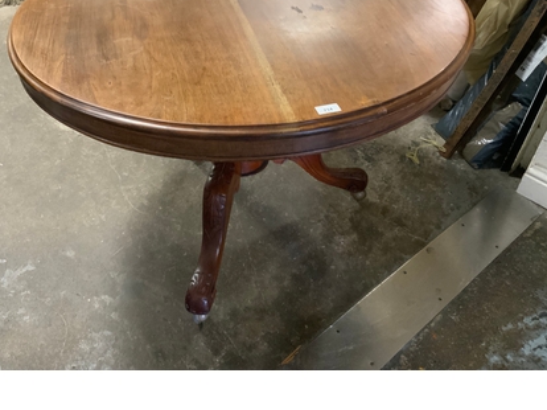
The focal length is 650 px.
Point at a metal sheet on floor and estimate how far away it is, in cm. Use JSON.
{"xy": [420, 288], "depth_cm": 183.7}
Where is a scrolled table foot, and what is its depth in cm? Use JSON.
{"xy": [213, 237], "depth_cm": 171.3}
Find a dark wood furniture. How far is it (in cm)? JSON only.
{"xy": [242, 57], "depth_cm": 137.9}
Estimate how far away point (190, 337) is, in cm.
172.3
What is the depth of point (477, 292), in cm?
183.6
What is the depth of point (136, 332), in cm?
172.9
